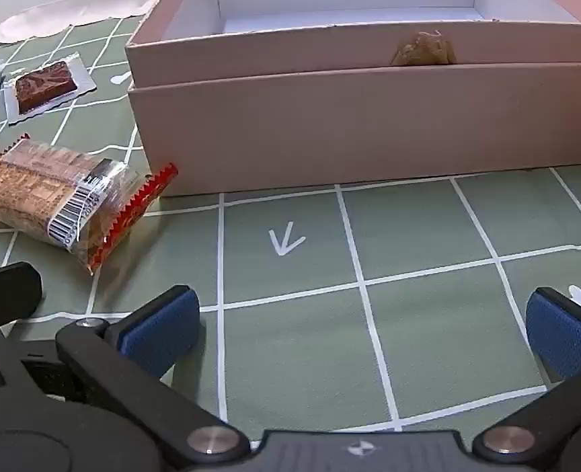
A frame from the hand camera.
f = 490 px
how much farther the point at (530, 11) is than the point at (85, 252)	70 millimetres
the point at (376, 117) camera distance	182 millimetres
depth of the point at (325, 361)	147 millimetres
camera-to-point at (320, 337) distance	153 millimetres
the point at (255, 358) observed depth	150 millimetres
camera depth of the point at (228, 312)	163 millimetres
